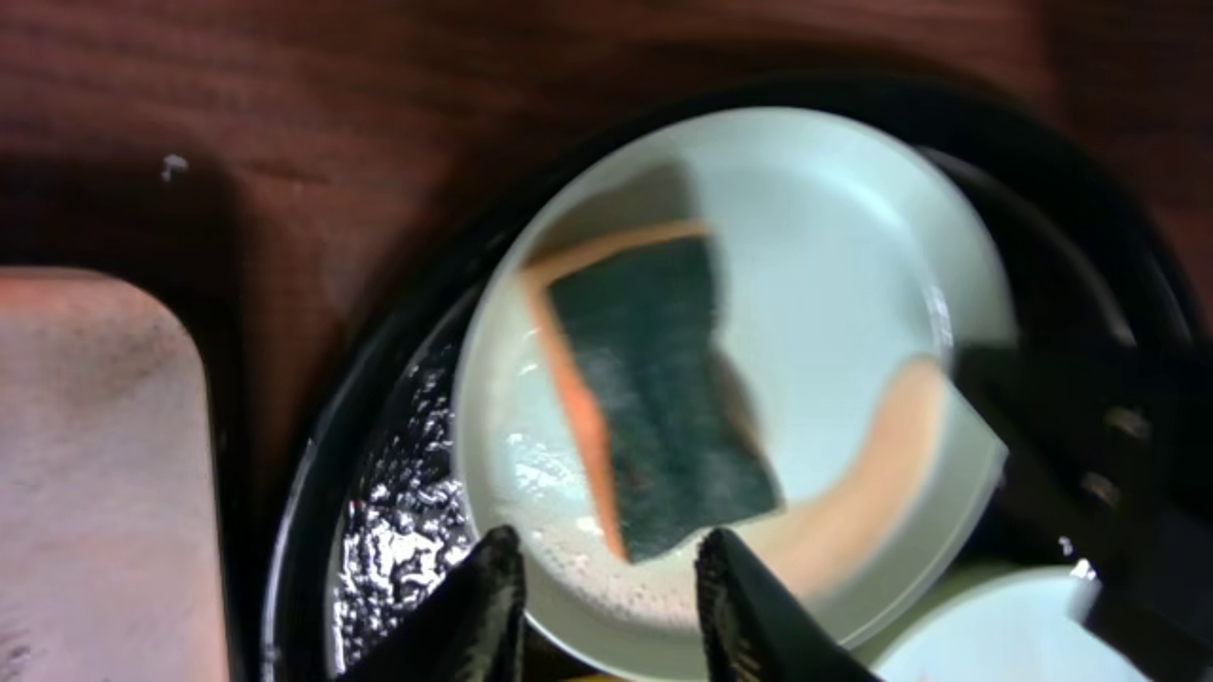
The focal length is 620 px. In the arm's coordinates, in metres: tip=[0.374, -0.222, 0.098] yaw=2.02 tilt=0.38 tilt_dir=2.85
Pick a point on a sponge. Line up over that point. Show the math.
Sponge: pixel (620, 292)
Going straight down, the gripper lands at: (526, 400)
Gap right in the image: about 0.025 m
Gap up in the image: about 0.033 m
Image right, in the arm's axes = (cos(yaw), sin(yaw)) = (cos(2.02), sin(2.02)) = (-0.434, 0.901)
Image up, in the arm's axes = (-sin(yaw), cos(yaw)) = (-0.901, -0.434)
Move = gap right * image right + gap up * image up = 0.025 * (-0.434, 0.901) + 0.033 * (-0.901, -0.434) = (-0.041, 0.008) m
New position = tip + move = (0.374, -0.222) + (-0.041, 0.008) = (0.333, -0.214) m
Distance to move = sqrt((-0.041)^2 + 0.008^2) = 0.042 m
Already lined up (within 0.02 m)? 0.042 >= 0.02, so no
